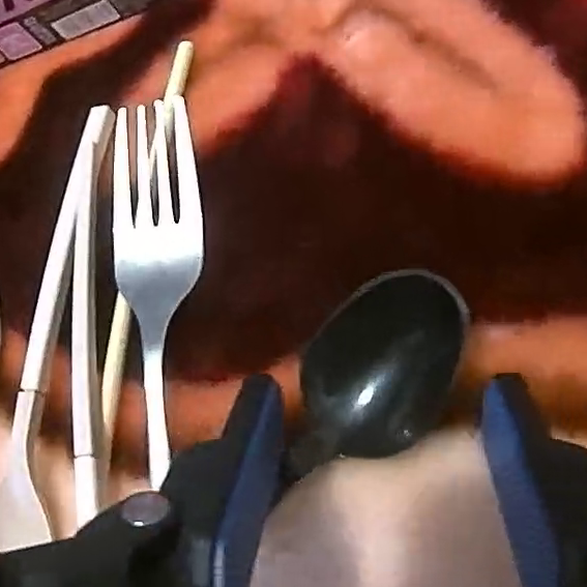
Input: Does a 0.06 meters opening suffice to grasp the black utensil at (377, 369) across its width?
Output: Yes
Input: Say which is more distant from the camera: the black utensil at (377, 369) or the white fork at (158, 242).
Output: The white fork
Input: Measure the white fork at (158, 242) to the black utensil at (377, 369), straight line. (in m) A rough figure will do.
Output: 0.07 meters
